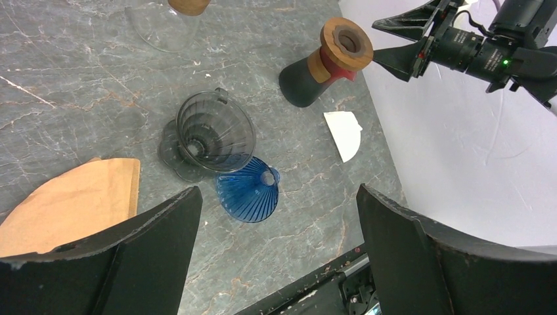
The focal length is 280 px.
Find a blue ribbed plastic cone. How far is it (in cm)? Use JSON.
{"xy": [246, 186], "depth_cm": 43.6}
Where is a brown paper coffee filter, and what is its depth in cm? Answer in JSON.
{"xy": [84, 201], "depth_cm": 29.7}
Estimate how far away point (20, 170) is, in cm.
27.6
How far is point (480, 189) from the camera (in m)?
0.66
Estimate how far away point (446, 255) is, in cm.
7.0
